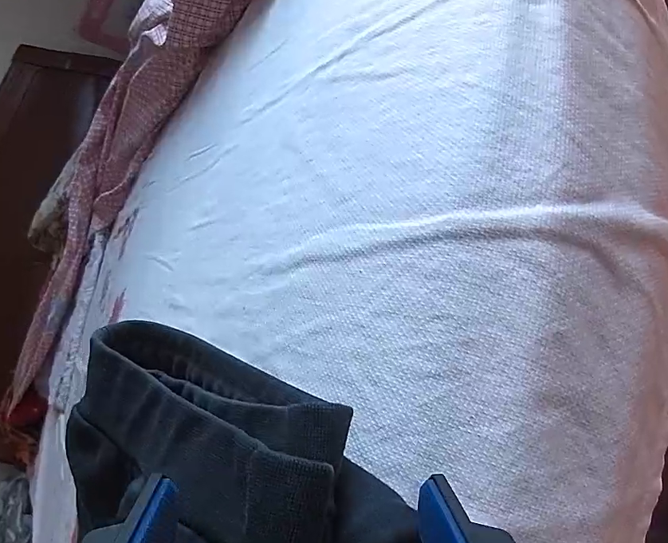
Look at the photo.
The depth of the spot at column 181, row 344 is 22 centimeters.
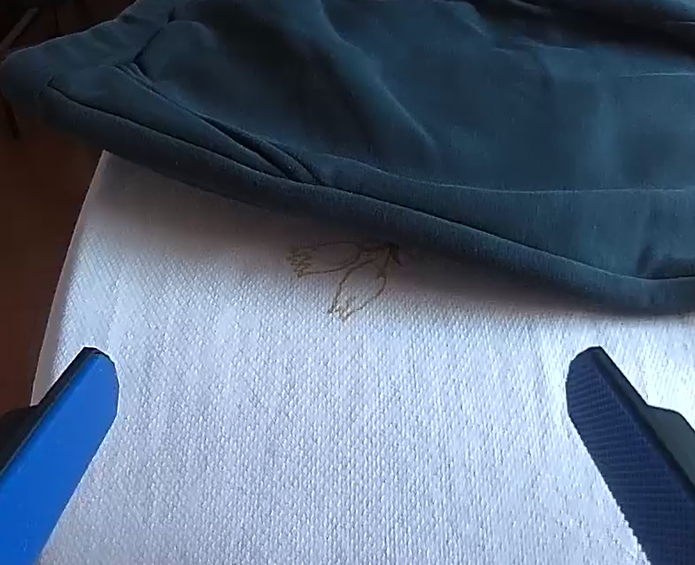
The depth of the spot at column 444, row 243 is 18 centimeters.
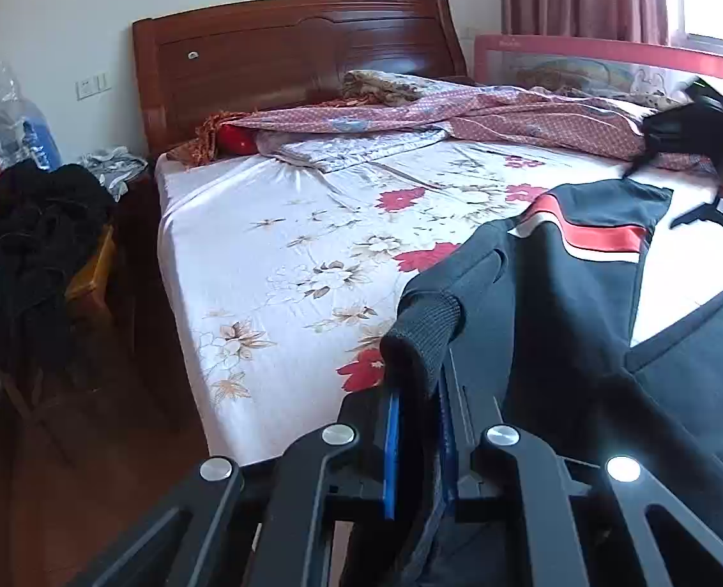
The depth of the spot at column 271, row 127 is 117 centimeters.
